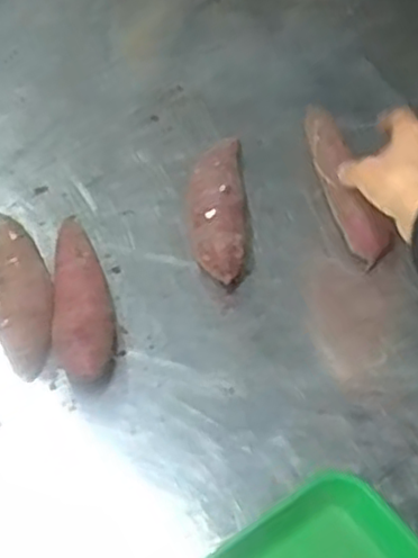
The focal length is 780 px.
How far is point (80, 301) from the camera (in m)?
0.610
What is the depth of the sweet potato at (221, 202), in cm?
68.4
